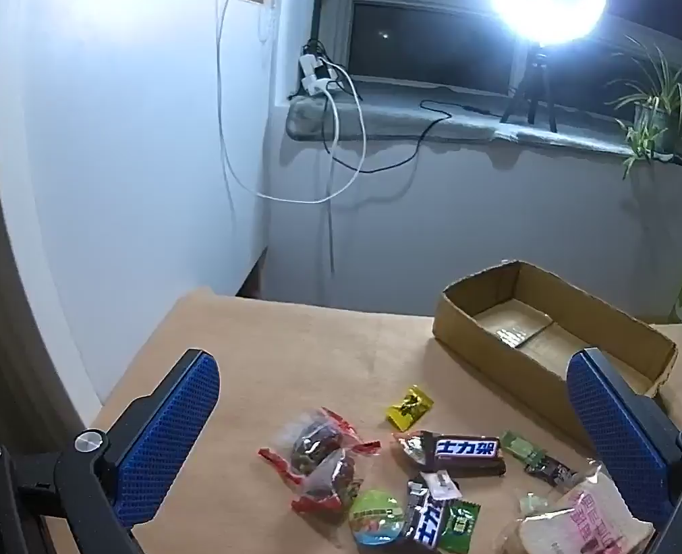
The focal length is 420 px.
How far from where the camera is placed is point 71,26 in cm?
23.1

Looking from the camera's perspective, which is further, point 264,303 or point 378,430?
point 264,303

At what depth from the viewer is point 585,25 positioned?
648 millimetres

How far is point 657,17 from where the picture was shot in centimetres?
107.4

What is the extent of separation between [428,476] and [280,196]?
0.704m

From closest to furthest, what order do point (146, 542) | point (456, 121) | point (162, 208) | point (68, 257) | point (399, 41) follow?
point (146, 542), point (68, 257), point (162, 208), point (456, 121), point (399, 41)

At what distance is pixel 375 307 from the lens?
99.3cm

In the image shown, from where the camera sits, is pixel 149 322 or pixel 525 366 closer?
pixel 525 366

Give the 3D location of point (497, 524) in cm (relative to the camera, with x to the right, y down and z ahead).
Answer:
(11.6, 20.2, 27.2)

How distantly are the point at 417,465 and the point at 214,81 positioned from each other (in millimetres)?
537

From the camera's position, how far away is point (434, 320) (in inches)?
20.23

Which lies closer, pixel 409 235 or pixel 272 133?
pixel 272 133

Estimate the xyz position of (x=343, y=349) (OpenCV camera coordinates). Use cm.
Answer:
(0.2, 8.1, 46.0)

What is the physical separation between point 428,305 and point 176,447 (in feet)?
2.998

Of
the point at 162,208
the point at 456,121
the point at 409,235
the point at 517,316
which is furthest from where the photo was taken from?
the point at 409,235

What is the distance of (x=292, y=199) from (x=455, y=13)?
102.5cm

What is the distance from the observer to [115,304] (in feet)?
1.253

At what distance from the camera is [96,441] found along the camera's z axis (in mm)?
73

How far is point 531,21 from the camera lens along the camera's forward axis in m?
0.680

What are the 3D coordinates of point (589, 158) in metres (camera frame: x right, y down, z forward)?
(0.530, -0.247, 0.746)

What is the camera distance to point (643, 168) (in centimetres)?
73.0

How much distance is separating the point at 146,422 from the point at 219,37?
0.565m

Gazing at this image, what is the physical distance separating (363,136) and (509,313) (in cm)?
46.6
